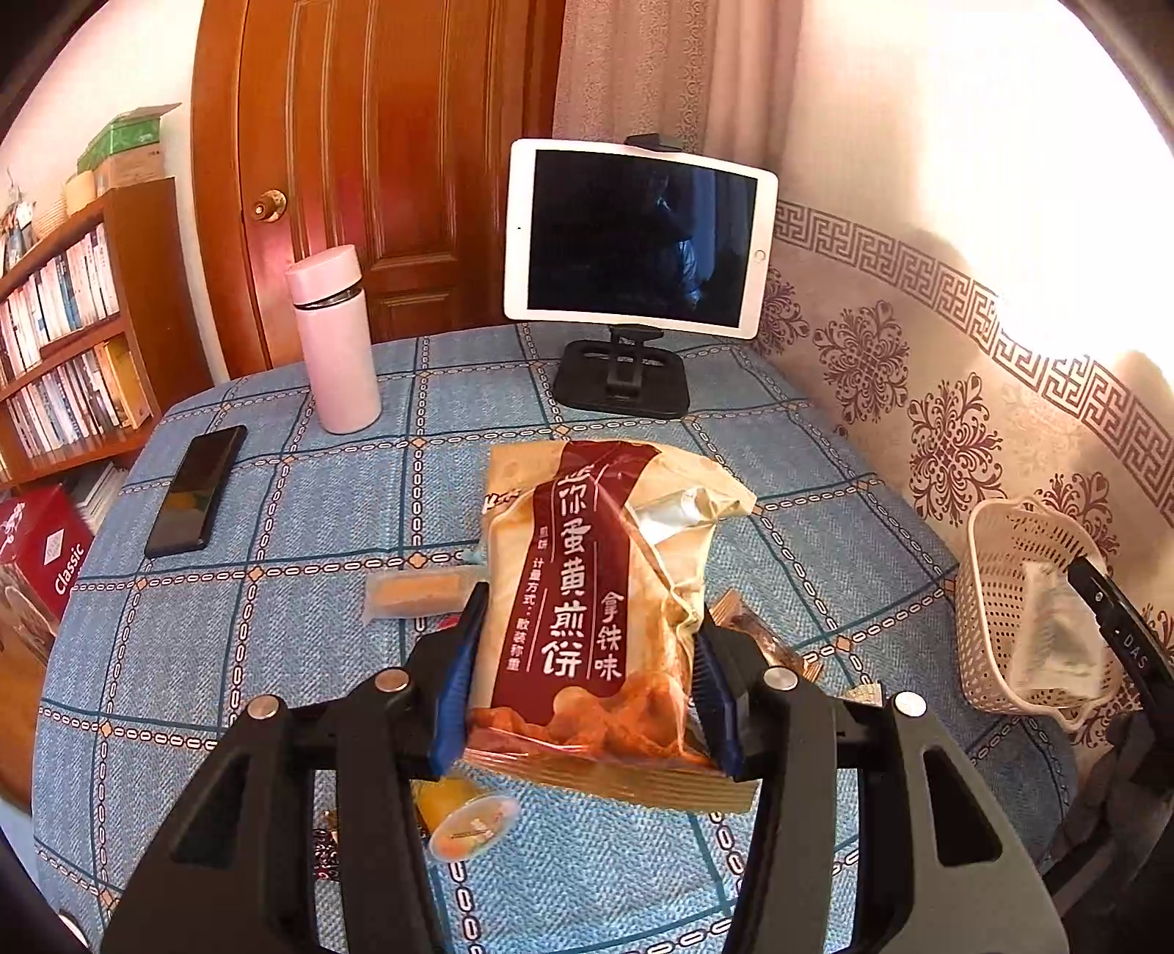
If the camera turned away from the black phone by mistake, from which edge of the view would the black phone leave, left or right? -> left
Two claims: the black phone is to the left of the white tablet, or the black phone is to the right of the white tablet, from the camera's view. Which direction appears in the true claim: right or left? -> left
